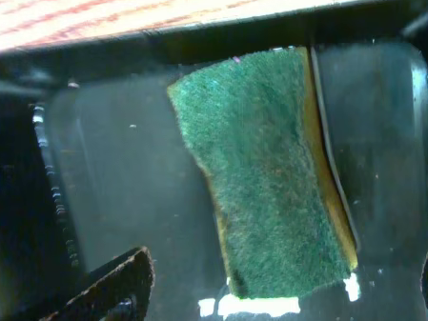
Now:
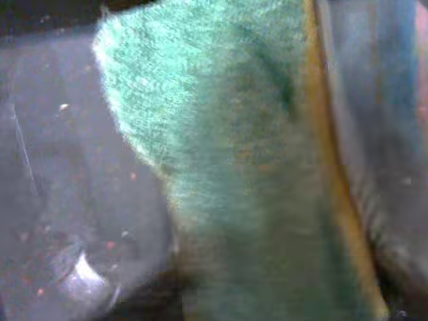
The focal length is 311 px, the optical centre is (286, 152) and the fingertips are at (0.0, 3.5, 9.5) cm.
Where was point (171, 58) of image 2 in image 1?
[219, 102]
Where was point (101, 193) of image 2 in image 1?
[158, 187]
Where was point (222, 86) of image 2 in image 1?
[251, 120]
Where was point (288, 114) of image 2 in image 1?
[294, 136]
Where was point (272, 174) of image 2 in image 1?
[282, 175]
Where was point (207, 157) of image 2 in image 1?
[239, 163]
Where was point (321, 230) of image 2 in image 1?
[314, 211]
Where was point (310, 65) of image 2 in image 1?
[306, 103]
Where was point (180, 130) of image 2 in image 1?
[222, 146]
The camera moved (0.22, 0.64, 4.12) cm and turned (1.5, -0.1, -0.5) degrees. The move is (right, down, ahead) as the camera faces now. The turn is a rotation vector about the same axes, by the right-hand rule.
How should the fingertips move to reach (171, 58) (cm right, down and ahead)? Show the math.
Match in image 1: (219, 102)
Lens distortion: small
Without the rotation = (219, 102) rotated by (-1.5, 0.1, 0.5) degrees = (220, 110)
Shift in y = 110 - 58 = 52 px
Pixels from centre = 110 - 152 = -42 px
Depth = (focal length * move down - pixels from centre * move ahead) / shift = (311 * 0.64 - (-42) * 4.12) / 52 = (199.04 - (-173.04)) / 52 = 372.08 / 52 = 7.2 cm
Right of the camera = (x - centre x) * depth / focal length = (171 - 286) * 7.2 / 311 = -2.7 cm
Down from the camera = (y - centre y) * depth / focal length = (58 - 152) * 7.2 / 311 = -2.2 cm
From the fingertips = (right, down, depth) - fingertips = (-2.7, -2.2, 7.2) - (0.0, 3.5, 9.5) = (-2.7, -5.7, -2.3) cm
Is that point where the fingertips would close? no
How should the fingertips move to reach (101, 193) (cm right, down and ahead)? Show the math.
Match in image 1: (158, 187)
Lens distortion: small
Without the rotation = (158, 187) rotated by (-1.5, 0.1, 0.5) degrees = (158, 194)
Shift in x = 158 - 101 = 57 px
Pixels from centre = 158 - 286 = -128 px
Depth = (focal length * move right - pixels from centre * move ahead) / shift = (311 * 0.22 - (-128) * 4.12) / 57 = (68.42 - (-527.36)) / 57 = 595.78 / 57 = 10.5 cm
Right of the camera = (x - centre x) * depth / focal length = (101 - 286) * 10.5 / 311 = -6.2 cm
Down from the camera = (y - centre y) * depth / focal length = (193 - 152) * 10.5 / 311 = 1.4 cm
From the fingertips = (right, down, depth) - fingertips = (-6.2, 1.4, 10.5) - (0.0, 3.5, 9.5) = (-6.2, -2.1, 1.0) cm
Is that point where the fingertips would close? no
